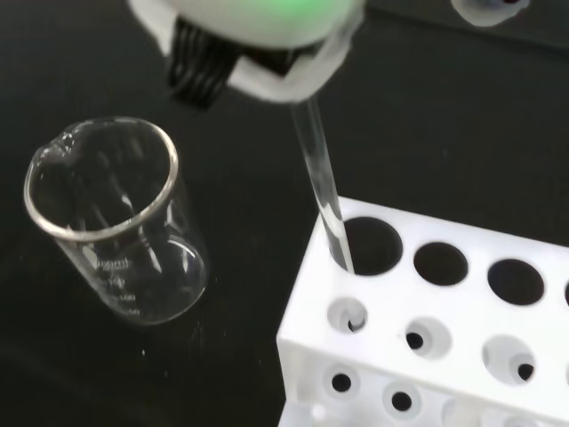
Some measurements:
I want to know how far the white test tube rack at <426, 329> is from the spot at <271, 402>. Measure in inches. Round it. Use a full sentence.
Answer:
From the white test tube rack at <426, 329> to the spot at <271, 402> it is 4 in.
What's the camera depth reading for the spot at <271, 402>? Measure in inches. Round it. Use a full sentence.
Answer:
In camera coordinates, the spot at <271, 402> has a depth of 11 in.
Would the white test tube rack at <426, 329> be more than 10 in from the camera in this shot?
Answer:
no
From the camera, how far is the spot at <471, 35>? Measure in inches. Round it. Use a full sentence.
Answer:
The range from the camera to the spot at <471, 35> is 17 in.
What's the range from the camera to the spot at <486, 309>? Measure in inches. Round it. Use a full sentence.
Answer:
The distance from the camera to the spot at <486, 309> is 8 in.
